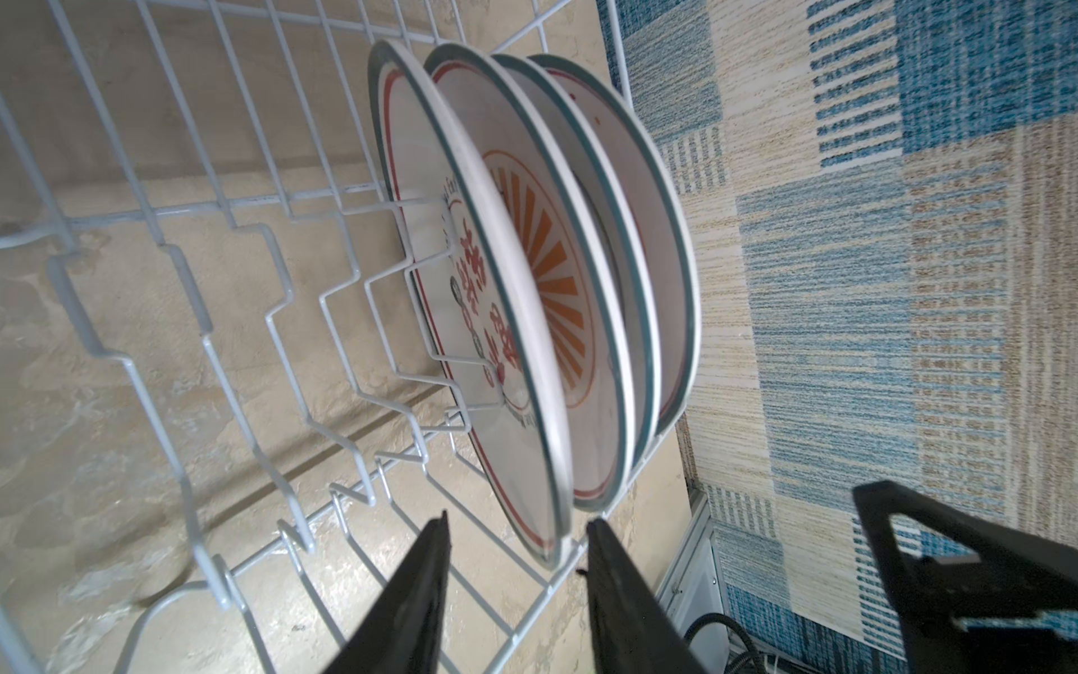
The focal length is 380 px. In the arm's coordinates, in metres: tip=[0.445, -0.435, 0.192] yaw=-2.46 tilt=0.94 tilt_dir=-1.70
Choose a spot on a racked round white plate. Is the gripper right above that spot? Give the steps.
Racked round white plate: pixel (634, 155)
Where the gripper would land: (311, 449)
Error right in the image ≈ 0.044 m
Error up in the image ≈ 0.110 m
Image right, in the arm's axes = (cos(yaw), sin(yaw)) = (cos(-2.46), sin(-2.46)) = (-0.777, -0.630)
Image up, in the arm's axes = (-sin(yaw), cos(yaw)) = (0.630, -0.777)
Move = error right × image right + error up × image up = 0.044 × (-0.777, -0.630) + 0.110 × (0.630, -0.777) = (0.035, -0.113) m
New position = tip + move = (0.445, -0.435) + (0.035, -0.113) = (0.480, -0.548) m
Length of the move = √(0.035² + (-0.113)²) = 0.118 m
Lined up (within 0.02 m)? 0.118 ≥ 0.02, so no
